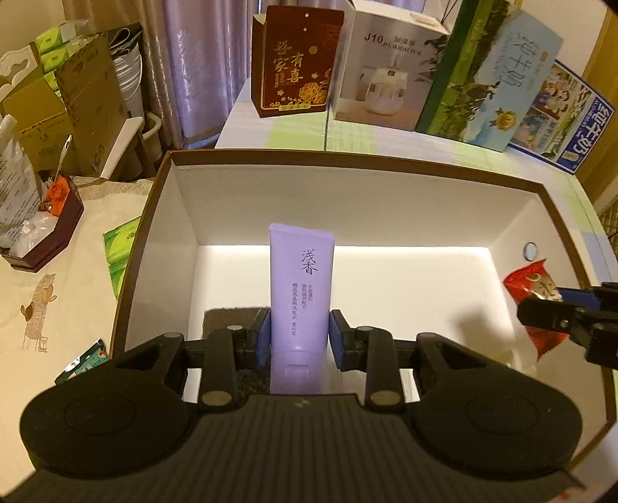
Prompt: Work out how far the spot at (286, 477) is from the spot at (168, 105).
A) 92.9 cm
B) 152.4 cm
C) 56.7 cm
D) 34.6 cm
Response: B

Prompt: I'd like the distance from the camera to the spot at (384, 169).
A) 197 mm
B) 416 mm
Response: A

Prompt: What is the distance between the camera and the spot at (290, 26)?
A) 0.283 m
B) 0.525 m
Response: A

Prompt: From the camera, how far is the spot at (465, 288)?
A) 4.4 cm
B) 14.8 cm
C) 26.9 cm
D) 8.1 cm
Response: C

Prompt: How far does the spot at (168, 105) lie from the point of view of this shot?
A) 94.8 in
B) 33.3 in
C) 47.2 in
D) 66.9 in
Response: C

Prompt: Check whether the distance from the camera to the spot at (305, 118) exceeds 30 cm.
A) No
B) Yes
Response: B

